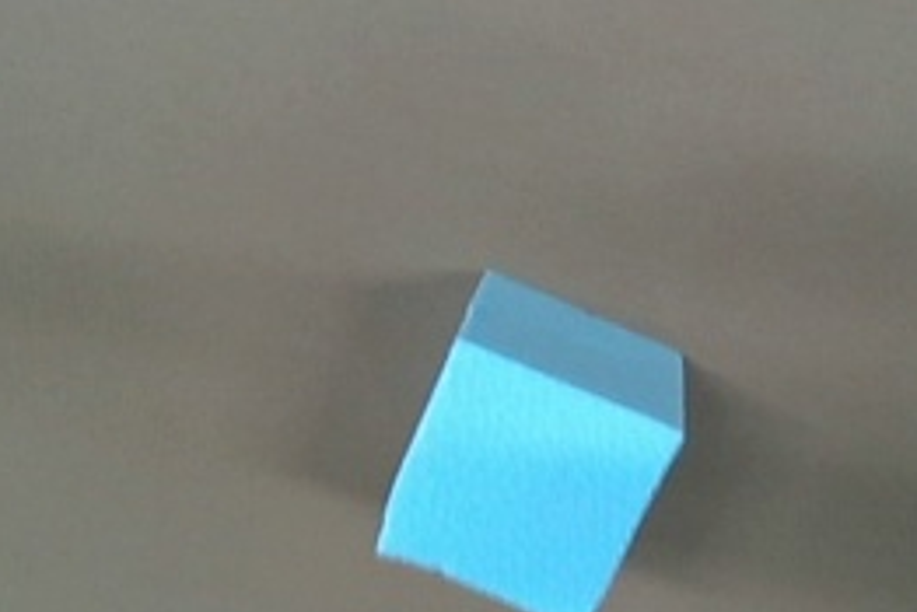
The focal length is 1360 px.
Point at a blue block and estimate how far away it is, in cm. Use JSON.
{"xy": [551, 431], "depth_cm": 32.7}
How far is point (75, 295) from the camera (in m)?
0.396
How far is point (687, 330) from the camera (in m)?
0.382
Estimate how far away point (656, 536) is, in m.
0.397
